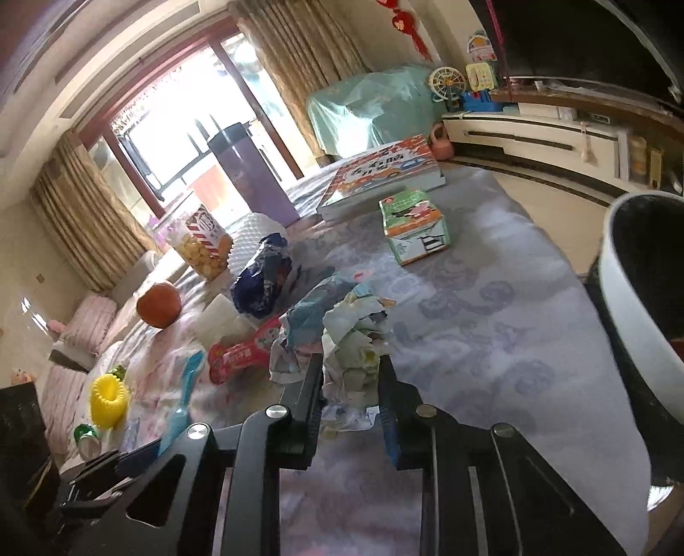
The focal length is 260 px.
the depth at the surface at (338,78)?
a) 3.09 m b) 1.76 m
b
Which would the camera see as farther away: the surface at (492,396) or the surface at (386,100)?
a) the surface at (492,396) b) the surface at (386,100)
b
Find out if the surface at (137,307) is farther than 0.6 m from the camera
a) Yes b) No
b
